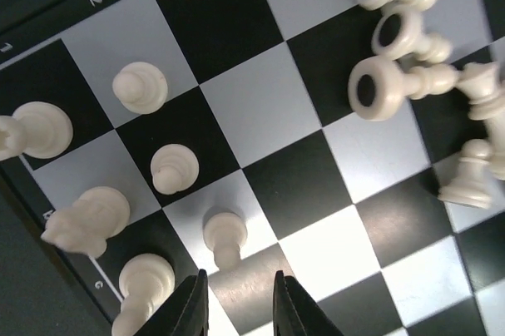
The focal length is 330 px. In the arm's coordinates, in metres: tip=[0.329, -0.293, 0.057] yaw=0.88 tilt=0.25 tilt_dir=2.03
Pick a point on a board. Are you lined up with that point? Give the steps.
Board: at (332, 189)
Going straight down, the gripper lands at: (235, 252)
Error right in the picture ~ 0.036 m
Error up in the picture ~ 0.023 m
Picture right, in the arm's axes = (cos(yaw), sin(yaw)) = (cos(0.88), sin(0.88)) = (0.637, 0.771)
Picture up, in the arm's axes = (-sin(yaw), cos(yaw)) = (-0.771, 0.637)
Move = error right * picture right + error up * picture up = 0.036 * (0.637, 0.771) + 0.023 * (-0.771, 0.637) = (0.005, 0.042) m
Target = tip + move = (0.329, -0.293) + (0.005, 0.042) = (0.334, -0.251) m
Distance to move = sqrt(0.005**2 + 0.042**2) = 0.042 m
Lined up (within 0.02 m)? 0.042 >= 0.02, so no
